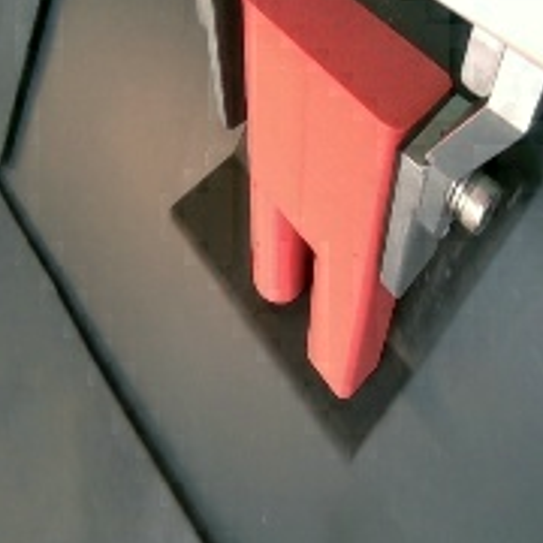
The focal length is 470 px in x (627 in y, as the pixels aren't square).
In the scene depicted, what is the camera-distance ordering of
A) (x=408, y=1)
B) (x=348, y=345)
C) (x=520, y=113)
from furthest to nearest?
(x=408, y=1), (x=348, y=345), (x=520, y=113)

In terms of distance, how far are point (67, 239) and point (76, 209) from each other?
0.020m

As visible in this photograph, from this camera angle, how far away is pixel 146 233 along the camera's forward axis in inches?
11.45

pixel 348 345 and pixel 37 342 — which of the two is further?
pixel 37 342

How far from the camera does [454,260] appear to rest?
7.37 inches

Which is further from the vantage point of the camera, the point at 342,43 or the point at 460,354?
the point at 460,354

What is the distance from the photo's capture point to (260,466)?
0.852 ft

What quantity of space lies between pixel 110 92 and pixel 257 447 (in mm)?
186

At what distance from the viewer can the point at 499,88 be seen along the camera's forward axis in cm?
9.6

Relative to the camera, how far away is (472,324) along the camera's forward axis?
19.2 cm

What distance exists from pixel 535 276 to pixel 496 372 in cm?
3.4

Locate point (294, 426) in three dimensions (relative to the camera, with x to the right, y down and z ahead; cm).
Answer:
(1.2, 6.1, 24.6)

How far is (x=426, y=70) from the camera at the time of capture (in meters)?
0.122

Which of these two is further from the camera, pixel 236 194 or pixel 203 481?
pixel 203 481

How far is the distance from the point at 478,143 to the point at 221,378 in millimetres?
194

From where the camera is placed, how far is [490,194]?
10.5cm

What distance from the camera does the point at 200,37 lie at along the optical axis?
25.4 cm

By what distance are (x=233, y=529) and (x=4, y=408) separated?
6.24 inches

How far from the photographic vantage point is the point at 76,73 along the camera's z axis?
312mm

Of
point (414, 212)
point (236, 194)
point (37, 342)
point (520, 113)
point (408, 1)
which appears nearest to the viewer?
point (520, 113)

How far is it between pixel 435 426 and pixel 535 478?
0.135 feet

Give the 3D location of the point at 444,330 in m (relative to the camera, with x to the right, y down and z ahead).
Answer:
(0.074, 0.019, 0.198)

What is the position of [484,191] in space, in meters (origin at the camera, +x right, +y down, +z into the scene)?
(0.049, -0.014, 0.105)
